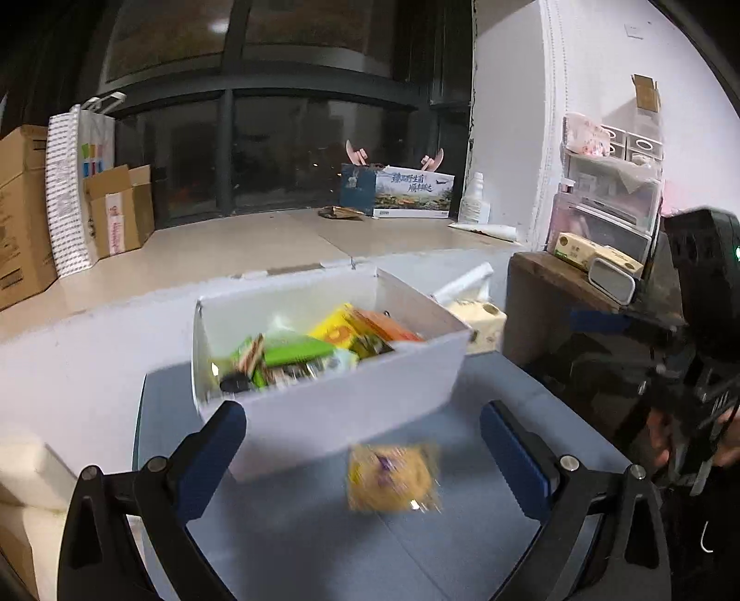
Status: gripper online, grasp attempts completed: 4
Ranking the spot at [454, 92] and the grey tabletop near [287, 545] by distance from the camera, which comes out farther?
The spot at [454, 92]

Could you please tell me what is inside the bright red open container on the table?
The open container is white, not red; it holds packaged items.

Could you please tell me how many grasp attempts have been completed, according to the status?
4 grasp attempts.

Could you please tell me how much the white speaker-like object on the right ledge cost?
Sorry, the photo can't show its price.

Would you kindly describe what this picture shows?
A gripper's two jaws reach over a table with an open container of colourful packets and a round wrapped item, with a windowsill of boxes and bags behind and a shelf unit to the right.

